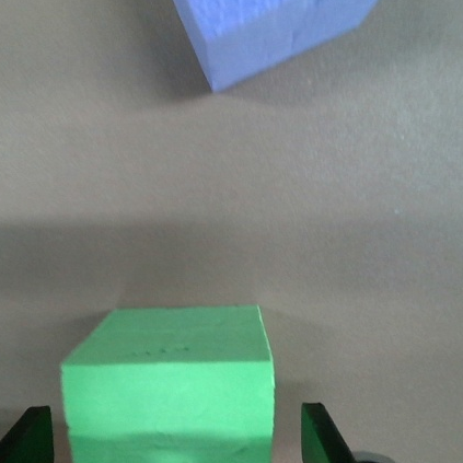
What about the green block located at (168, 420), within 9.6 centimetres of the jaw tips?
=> yep
